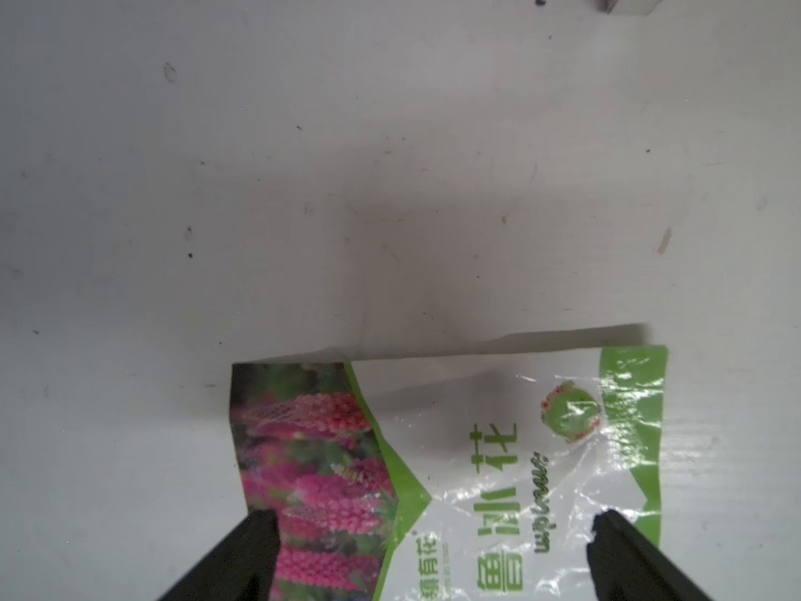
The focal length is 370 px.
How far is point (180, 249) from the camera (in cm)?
12.7
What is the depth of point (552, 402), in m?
0.123
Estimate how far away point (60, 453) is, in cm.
14.2
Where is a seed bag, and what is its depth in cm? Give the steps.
Pixel: (438, 472)
Edge pixels: (245, 496), (658, 485)
Apparent span = √((658 − 245)² + (496 − 485)²) = 413 px
Real span ≈ 14.8 cm
Distance = focal length × real span / apparent span = 370 × 14.8 / 413 = 13.3 cm
